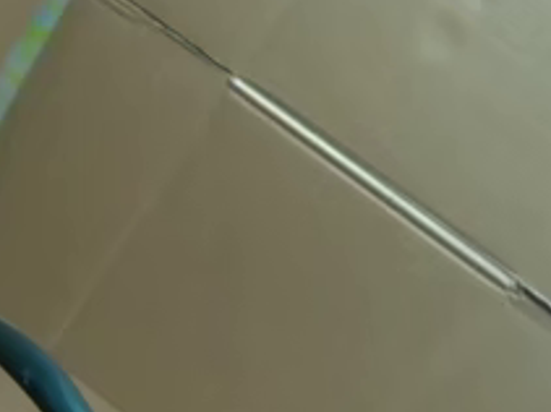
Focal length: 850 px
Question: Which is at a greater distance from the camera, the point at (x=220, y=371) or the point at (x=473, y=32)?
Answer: The point at (x=220, y=371).

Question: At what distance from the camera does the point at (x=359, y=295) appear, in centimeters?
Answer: 99.0 centimetres.

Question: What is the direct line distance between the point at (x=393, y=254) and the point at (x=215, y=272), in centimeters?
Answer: 20.8 centimetres.

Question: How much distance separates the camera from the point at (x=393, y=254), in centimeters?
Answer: 97.1 centimetres.

